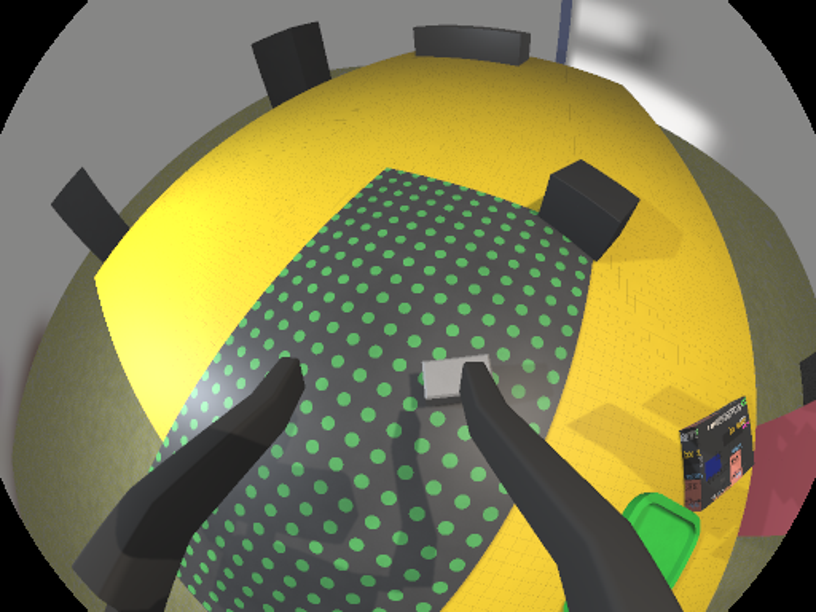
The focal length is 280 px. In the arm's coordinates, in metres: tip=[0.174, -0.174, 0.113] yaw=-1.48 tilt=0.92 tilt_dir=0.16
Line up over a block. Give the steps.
Block: at (447, 378)
Going straight down, the gripper lands at: (401, 410)
Gap right in the picture ≈ 0.029 m
Gap up in the picture ≈ 0.014 m
Picture right, in the arm's axes = (cos(yaw), sin(yaw)) = (cos(-1.48), sin(-1.48)) = (0.091, -0.996)
Picture up, in the arm's axes = (-sin(yaw), cos(yaw)) = (0.996, 0.091)
Move = gap right * picture right + gap up * picture up = 0.029 * (0.091, -0.996) + 0.014 * (0.996, 0.091) = (0.017, -0.028) m
Goal = tip + move = (0.174, -0.174) + (0.017, -0.028) = (0.191, -0.202) m
Distance to move = sqrt(0.017^2 + (-0.028)^2) = 0.033 m
Already lined up (within 0.02 m)? 0.033 >= 0.02, so no
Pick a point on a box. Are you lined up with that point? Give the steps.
Box: at (587, 207)
Going straight down, the gripper lands at: (401, 410)
Gap right in the picture ≈ 0.165 m
Gap up in the picture ≈ 0.145 m
Picture right, in the arm's axes = (cos(yaw), sin(yaw)) = (cos(-1.48), sin(-1.48)) = (0.091, -0.996)
Picture up, in the arm's axes = (-sin(yaw), cos(yaw)) = (0.996, 0.091)
Move = gap right * picture right + gap up * picture up = 0.165 * (0.091, -0.996) + 0.145 * (0.996, 0.091) = (0.159, -0.151) m
Goal = tip + move = (0.174, -0.174) + (0.159, -0.151) = (0.333, -0.325) m
Distance to move = sqrt(0.159^2 + (-0.151)^2) = 0.219 m
Lined up (within 0.02 m)? 0.219 >= 0.02, so no
